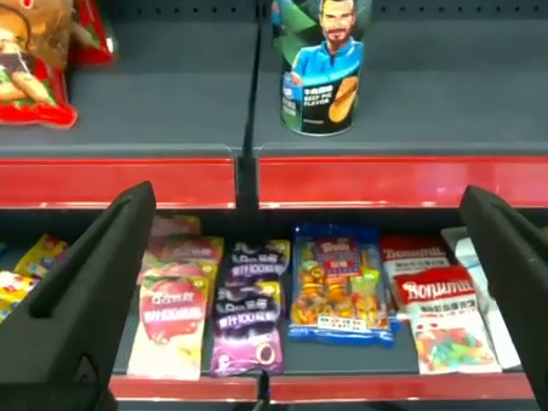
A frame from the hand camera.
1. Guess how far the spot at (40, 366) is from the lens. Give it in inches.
The z-distance from the camera to the spot at (40, 366) is 2.6 in.
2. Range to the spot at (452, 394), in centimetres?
From the lens, the spot at (452, 394) is about 60.1 cm away.
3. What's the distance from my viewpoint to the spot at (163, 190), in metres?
Seen from the camera, the spot at (163, 190) lies at a depth of 0.313 m.
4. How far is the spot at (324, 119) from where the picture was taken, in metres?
The camera is separated from the spot at (324, 119) by 0.310 m.
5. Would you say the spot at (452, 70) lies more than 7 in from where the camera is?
Yes
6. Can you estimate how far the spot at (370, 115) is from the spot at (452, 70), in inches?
The spot at (452, 70) and the spot at (370, 115) sit about 5.3 in from each other.
